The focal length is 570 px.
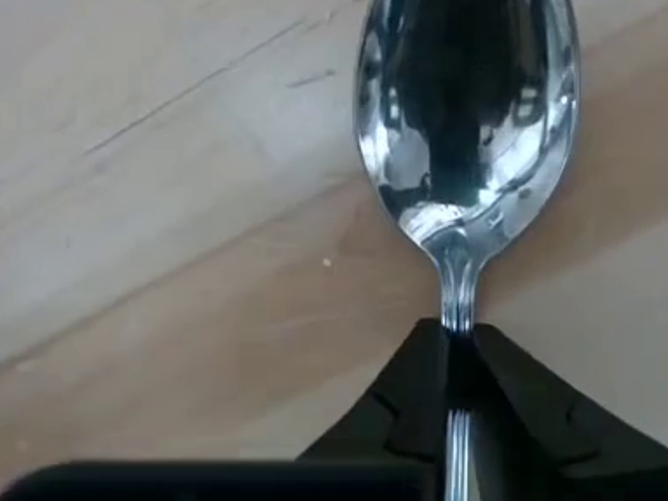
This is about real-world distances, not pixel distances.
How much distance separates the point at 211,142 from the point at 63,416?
0.226ft

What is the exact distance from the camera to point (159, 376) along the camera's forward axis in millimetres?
125

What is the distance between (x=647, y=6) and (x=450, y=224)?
54mm

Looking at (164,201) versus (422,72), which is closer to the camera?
(422,72)

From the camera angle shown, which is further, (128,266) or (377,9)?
(128,266)

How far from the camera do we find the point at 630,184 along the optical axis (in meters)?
0.099

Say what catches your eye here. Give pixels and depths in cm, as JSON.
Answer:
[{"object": "bench", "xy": [56, 161], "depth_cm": 12.4}]

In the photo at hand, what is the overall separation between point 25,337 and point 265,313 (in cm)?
5.4

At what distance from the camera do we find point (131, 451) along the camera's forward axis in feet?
0.421

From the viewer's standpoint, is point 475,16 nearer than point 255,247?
Yes

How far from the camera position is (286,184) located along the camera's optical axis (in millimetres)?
114

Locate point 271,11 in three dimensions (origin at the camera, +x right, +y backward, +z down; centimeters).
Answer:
(-1.2, -11.1, -4.6)

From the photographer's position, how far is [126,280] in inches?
4.89

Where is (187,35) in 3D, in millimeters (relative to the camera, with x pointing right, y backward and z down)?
(-28, -115, -42)

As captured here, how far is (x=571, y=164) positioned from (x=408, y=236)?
0.033 meters

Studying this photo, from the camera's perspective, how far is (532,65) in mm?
93

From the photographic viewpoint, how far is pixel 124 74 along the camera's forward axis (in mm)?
119

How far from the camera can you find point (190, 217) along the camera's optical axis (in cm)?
11.9
